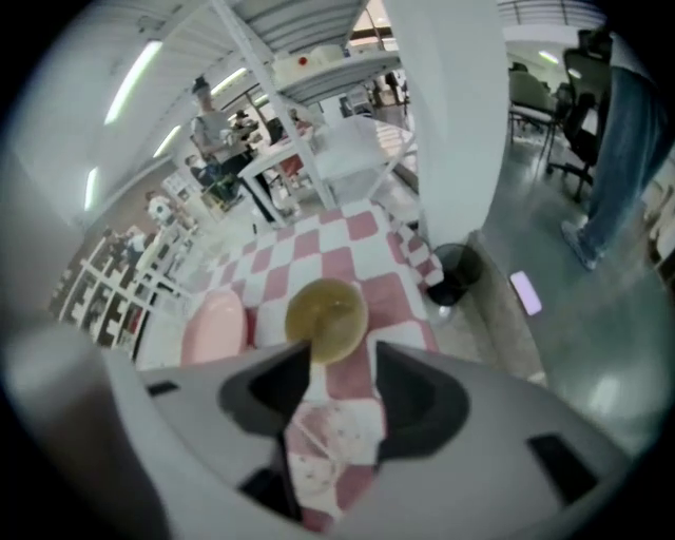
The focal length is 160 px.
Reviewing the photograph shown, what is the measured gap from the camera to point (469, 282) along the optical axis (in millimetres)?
712

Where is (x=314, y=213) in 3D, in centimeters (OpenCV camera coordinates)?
(-29.5, -56.1, 168.9)

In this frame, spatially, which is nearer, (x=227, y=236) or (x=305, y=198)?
(x=305, y=198)

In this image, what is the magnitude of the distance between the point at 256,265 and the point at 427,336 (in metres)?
0.40

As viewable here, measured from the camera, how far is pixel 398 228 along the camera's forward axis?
556 mm

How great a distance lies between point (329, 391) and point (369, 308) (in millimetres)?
129

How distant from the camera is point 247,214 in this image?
247.1 cm

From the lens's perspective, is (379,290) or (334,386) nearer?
(334,386)

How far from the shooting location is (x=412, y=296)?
0.688ft

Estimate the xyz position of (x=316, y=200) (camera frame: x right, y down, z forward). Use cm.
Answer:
(-30.0, -77.4, 183.8)

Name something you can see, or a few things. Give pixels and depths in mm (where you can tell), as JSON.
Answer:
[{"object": "glass", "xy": [329, 444]}, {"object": "bowl", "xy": [328, 317], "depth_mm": 234}]

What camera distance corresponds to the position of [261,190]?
111.5cm

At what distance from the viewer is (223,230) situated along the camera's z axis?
8.365 feet

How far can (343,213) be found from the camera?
1.237 ft

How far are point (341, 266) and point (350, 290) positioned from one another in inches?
3.64

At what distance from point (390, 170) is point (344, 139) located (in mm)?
644

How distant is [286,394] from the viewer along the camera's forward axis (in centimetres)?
7.1

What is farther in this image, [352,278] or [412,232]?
[412,232]
